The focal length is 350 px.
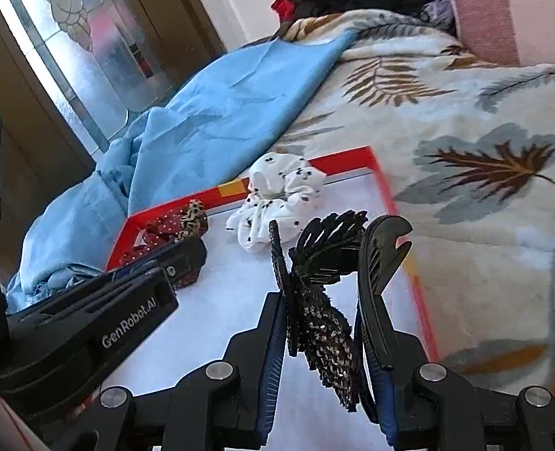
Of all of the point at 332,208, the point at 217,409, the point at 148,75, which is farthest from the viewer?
the point at 148,75

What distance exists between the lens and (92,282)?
17.8 cm

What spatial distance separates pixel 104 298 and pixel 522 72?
0.50 m

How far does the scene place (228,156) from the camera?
427mm

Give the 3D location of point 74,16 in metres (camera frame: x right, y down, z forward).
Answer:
(-0.614, -0.586, 0.764)

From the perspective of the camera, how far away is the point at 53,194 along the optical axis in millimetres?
856

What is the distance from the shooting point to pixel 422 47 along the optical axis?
1.472ft

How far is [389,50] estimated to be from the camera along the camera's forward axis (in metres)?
0.47

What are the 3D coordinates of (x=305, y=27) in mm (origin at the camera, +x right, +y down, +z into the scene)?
(46, -394, 624)

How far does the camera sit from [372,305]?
10.0cm

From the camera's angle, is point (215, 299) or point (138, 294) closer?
point (138, 294)

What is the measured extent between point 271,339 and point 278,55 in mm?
600

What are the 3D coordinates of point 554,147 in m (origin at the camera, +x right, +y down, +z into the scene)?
(0.243, -0.068, 0.236)

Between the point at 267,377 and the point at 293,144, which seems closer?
the point at 267,377

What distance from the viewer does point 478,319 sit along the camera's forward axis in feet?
0.59

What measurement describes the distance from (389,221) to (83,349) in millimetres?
119

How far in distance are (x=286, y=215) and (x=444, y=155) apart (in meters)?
0.16

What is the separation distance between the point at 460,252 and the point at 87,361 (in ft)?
0.73

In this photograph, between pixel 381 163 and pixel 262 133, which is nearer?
pixel 381 163

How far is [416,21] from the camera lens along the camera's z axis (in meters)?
0.48

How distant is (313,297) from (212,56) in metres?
1.20

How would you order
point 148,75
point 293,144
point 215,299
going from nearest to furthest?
point 215,299 < point 293,144 < point 148,75

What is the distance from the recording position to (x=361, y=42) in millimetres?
512
